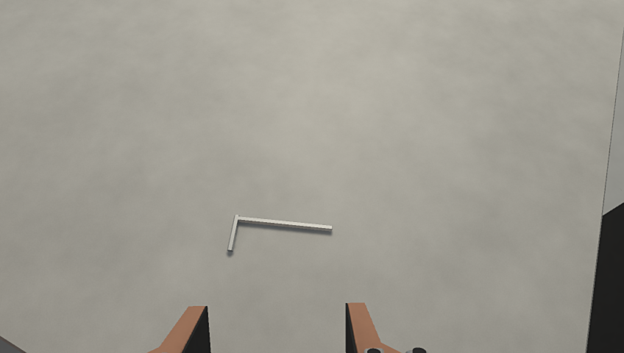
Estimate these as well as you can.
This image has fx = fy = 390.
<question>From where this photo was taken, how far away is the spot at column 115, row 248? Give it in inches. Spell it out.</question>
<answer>Thirteen inches</answer>
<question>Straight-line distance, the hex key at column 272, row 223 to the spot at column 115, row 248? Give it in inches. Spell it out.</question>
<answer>Five inches</answer>
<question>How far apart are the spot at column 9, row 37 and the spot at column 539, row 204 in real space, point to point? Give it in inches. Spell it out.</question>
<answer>Twenty-two inches</answer>
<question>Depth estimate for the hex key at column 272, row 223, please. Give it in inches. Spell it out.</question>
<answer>Thirteen inches</answer>
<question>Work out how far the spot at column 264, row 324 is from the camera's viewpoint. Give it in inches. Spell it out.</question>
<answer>Twelve inches</answer>
